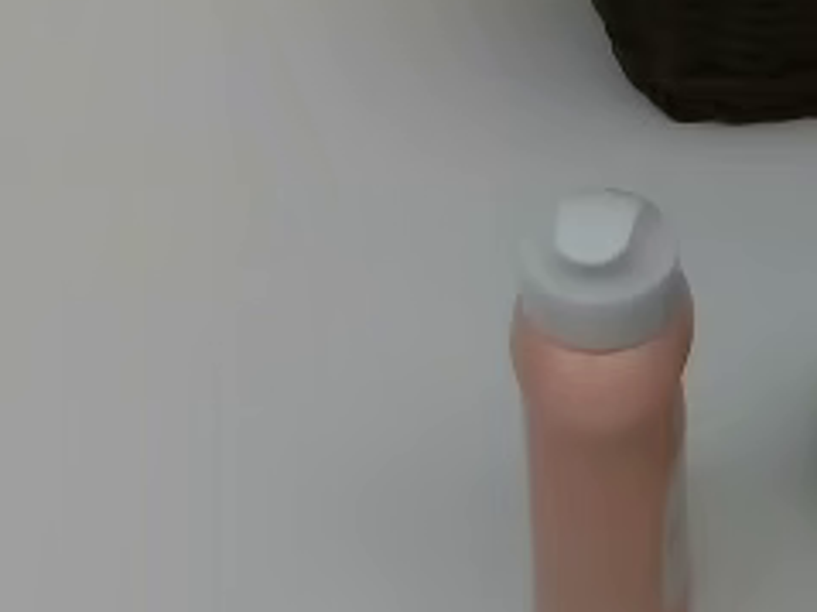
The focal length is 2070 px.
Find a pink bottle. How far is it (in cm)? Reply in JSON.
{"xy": [606, 483], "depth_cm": 38.1}
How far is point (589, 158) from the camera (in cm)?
53.6
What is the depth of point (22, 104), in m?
0.546
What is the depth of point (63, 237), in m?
0.516
